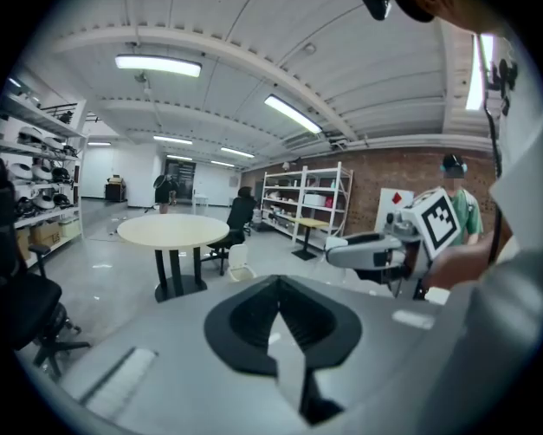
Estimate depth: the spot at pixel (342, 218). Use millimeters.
Approximately 2730 mm.
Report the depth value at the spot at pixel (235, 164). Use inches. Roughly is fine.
Approximately 224 in.
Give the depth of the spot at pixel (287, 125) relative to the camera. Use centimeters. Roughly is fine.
Approximately 259 cm.
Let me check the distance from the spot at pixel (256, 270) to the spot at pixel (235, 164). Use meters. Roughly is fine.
Approximately 5.32 m.
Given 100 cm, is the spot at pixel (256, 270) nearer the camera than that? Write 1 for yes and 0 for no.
0
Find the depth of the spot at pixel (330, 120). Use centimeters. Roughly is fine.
Approximately 184 cm.
